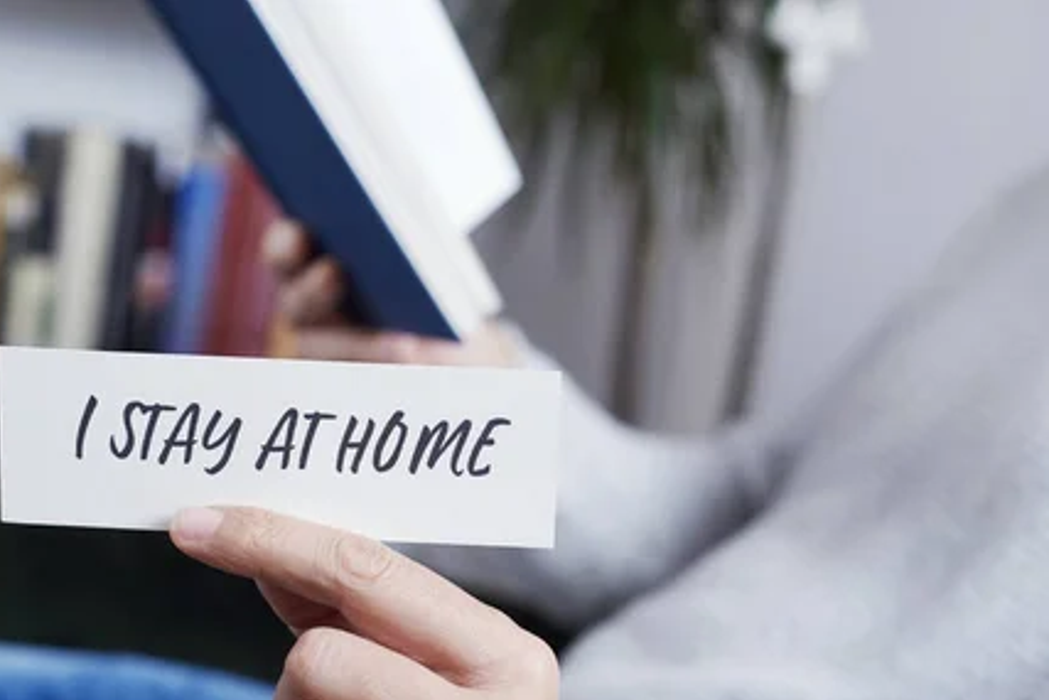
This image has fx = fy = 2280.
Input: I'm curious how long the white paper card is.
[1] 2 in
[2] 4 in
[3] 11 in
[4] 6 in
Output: [4]
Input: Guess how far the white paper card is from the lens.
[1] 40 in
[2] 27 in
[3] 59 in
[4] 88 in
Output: [2]
